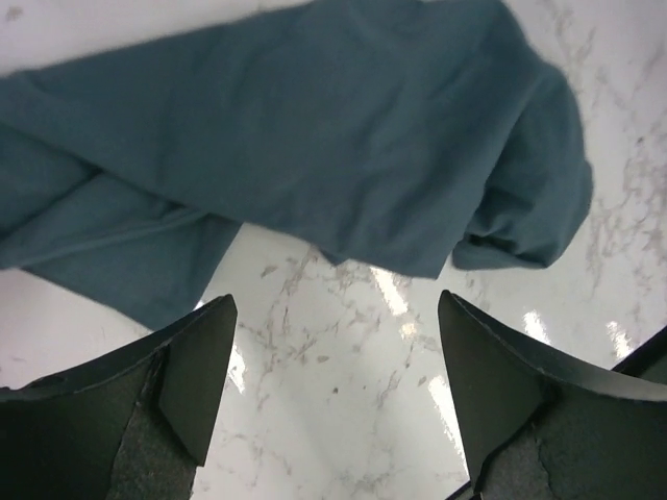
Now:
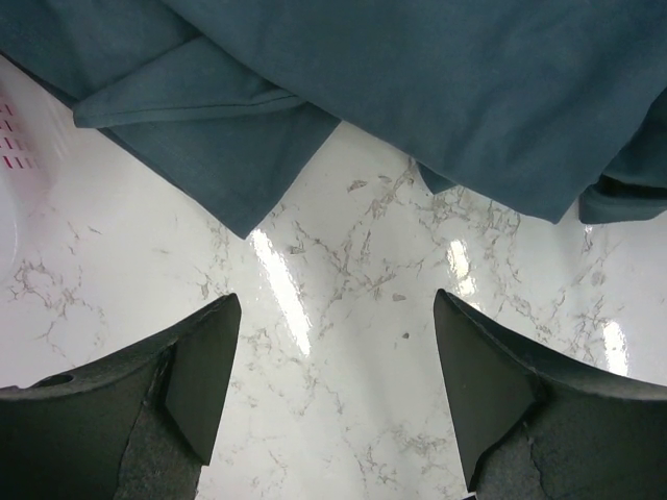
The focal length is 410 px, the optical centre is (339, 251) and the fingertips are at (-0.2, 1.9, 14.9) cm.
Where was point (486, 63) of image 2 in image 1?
[357, 161]
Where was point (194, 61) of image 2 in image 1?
[101, 195]
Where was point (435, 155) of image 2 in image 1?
[329, 240]
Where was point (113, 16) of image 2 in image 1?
[16, 162]
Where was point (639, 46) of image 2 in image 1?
[469, 139]
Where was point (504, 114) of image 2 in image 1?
[379, 199]
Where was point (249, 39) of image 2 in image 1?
[150, 169]
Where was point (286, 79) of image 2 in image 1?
[188, 197]
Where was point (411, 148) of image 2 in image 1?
[308, 236]
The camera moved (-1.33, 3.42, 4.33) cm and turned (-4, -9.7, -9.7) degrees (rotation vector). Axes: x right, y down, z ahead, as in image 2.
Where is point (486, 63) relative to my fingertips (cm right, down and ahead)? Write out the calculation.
Match in image 1: (357, 161)
Lens distortion: small
Without the rotation = (357, 161) rotated by (4, 9.7, 9.7) degrees = (447, 138)
Disparity in y = 138 − 63 = 75 px
Pixels from centre = 138 − 251 = -113 px
Depth = (focal length × move down − pixels from centre × move ahead) / disparity = (410 × 3.42 − (-113) × 4.33) / 75 = (1402.2 − (-489.29)) / 75 = 1891.49 / 75 = 25.2 cm
Right of the camera ≈ 9.1 cm
Down from the camera ≈ -11.7 cm
Offset = (right, down, depth) − fingertips = (9.1, -11.7, 25.2) − (-0.2, 1.9, 14.9) = (9.3, -13.6, 10.3) cm
Is that point where the fingertips would close? no
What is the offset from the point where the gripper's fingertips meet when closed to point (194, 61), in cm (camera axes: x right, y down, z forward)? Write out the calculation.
Match in image 1: (101, 195)
Lens distortion: small
Without the rotation = (101, 195) rotated by (4, 9.7, 9.7) degrees = (197, 140)
Disparity in y = 140 − 61 = 79 px
Pixels from centre = 140 − 251 = -111 px
Depth = (focal length × move down − pixels from centre × move ahead) / disparity = (410 × 3.42 − (-111) × 4.33) / 79 = (1402.2 − (-480.63)) / 79 = 1882.83 / 79 = 23.8 cm
Right of the camera = (x − centre x) × depth / focal length = (194 − 339) × 23.8 / 410 = -8.4 cm
Down from the camera = (y − centre y) × depth / focal length = (61 − 251) × 23.8 / 410 = -11.0 cm
Offset = (right, down, depth) − fingertips = (-8.4, -11.0, 23.8) − (-0.2, 1.9, 14.9) = (-8.2, -12.9, 8.9) cm
Is that point where the fingertips would close? no
